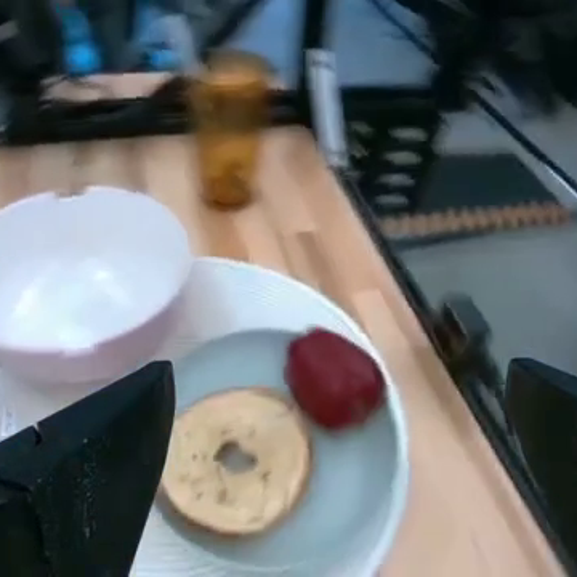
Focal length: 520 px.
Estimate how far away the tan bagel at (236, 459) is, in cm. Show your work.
Physical size: about 10.5 cm
Endpoints: (236, 390), (236, 534)
Size in pixels = 534 - 390 = 144 px
Distance = focal length * physical size / size in pixels = 520 * 10.5 / 144 = 37.9 cm
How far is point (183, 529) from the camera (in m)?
0.35
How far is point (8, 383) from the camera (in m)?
0.42
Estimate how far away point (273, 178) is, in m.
0.66
